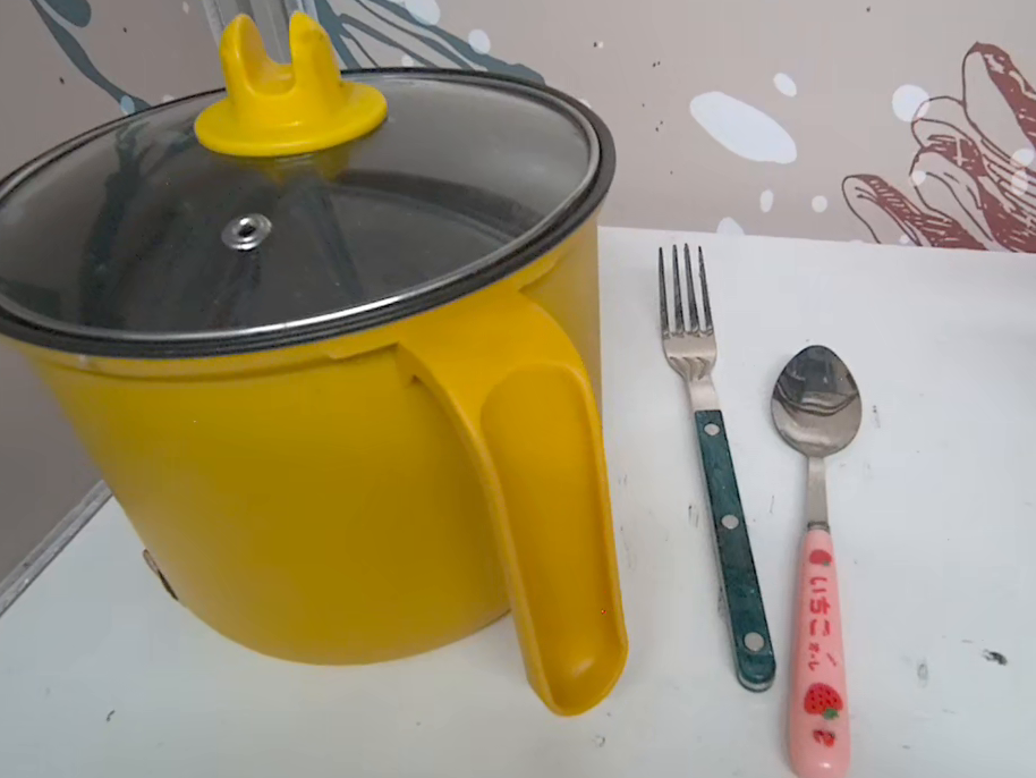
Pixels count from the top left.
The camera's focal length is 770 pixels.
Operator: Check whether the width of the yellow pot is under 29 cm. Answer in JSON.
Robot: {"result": true}
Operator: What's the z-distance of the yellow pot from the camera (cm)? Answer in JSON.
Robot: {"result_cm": 17.3}
